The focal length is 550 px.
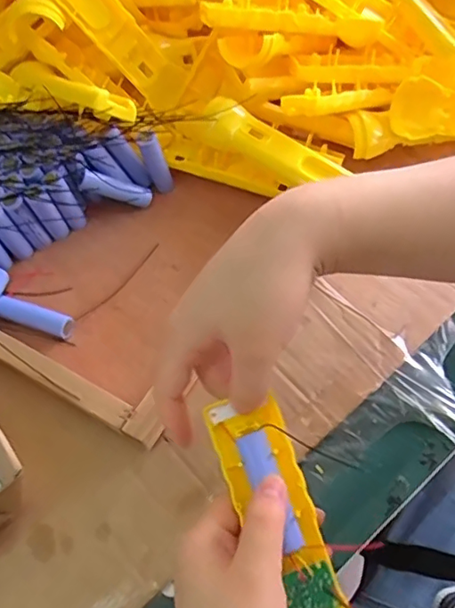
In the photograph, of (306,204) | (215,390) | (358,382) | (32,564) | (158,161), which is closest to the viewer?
(306,204)

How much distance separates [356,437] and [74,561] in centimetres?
21.8

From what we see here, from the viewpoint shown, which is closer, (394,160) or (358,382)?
(358,382)

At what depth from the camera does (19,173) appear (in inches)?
18.19

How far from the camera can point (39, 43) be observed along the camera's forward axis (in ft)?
1.725

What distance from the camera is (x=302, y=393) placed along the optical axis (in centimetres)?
42.1

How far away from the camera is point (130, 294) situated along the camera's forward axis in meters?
0.468

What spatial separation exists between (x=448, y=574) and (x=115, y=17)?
1.814 feet

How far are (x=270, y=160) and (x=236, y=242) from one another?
22.2 cm

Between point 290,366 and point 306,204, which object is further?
point 290,366

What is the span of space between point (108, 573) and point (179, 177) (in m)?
0.339

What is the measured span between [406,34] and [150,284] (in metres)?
0.335

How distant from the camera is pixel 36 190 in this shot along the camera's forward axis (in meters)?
0.452

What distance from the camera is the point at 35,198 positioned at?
0.450 meters

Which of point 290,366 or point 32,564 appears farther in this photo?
point 290,366

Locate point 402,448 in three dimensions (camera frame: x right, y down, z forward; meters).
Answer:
(0.130, 0.108, 0.411)

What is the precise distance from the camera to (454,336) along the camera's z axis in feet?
1.484

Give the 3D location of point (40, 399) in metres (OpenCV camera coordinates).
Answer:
(-0.146, 0.075, 0.431)

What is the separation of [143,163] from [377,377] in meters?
0.282

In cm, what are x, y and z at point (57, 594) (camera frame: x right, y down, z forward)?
(-11.3, 19.3, 36.6)

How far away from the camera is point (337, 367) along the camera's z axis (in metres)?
0.432

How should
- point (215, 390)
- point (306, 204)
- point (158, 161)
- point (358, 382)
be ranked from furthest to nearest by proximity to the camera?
point (158, 161), point (358, 382), point (215, 390), point (306, 204)

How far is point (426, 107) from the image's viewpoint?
517 millimetres
